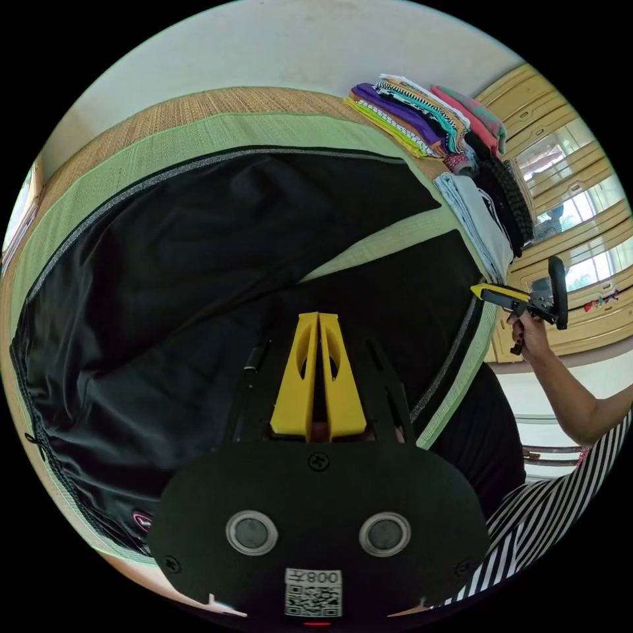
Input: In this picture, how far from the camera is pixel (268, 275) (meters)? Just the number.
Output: 0.197
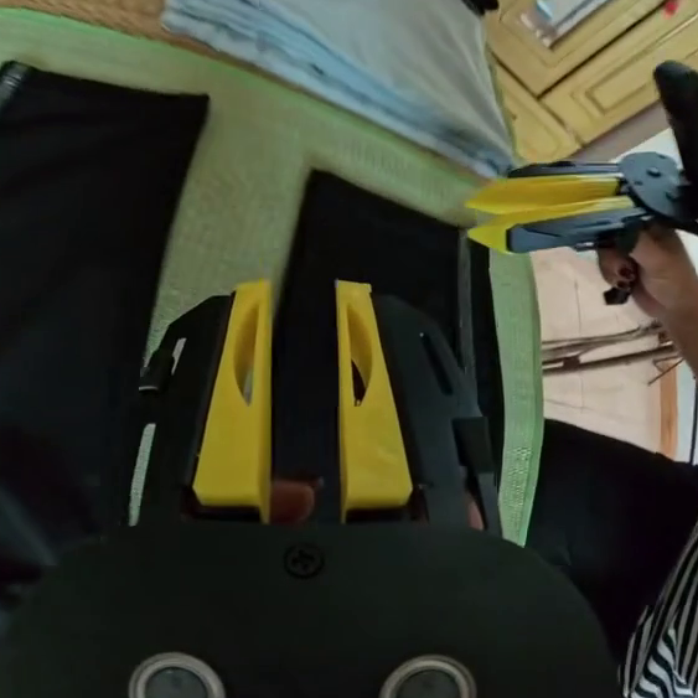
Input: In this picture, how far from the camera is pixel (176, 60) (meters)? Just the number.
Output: 0.204
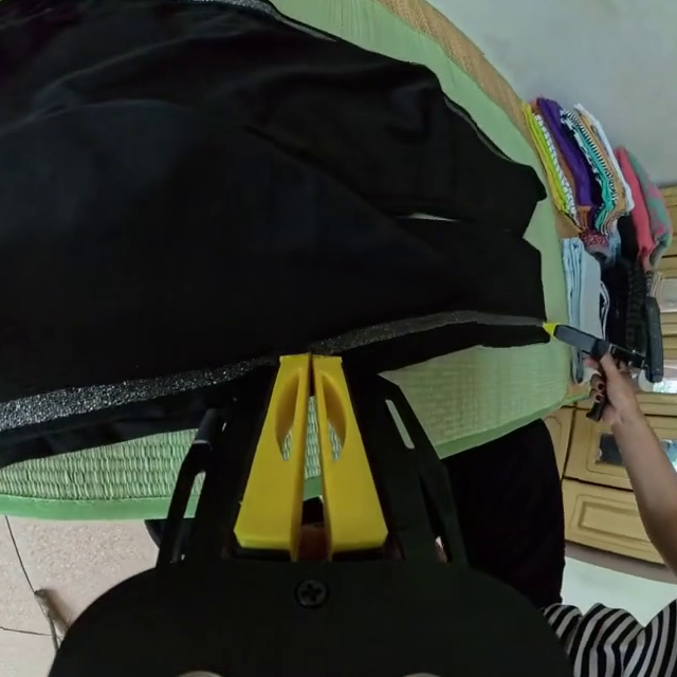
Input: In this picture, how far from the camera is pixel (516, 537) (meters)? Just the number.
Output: 0.357
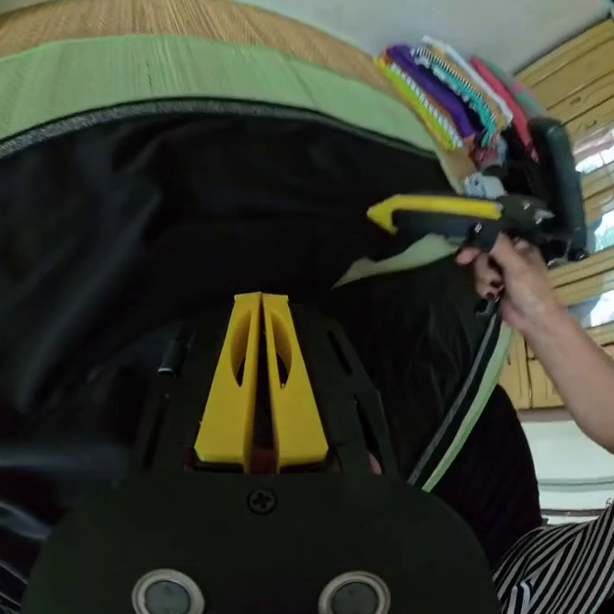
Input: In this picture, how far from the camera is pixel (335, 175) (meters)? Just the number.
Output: 0.317
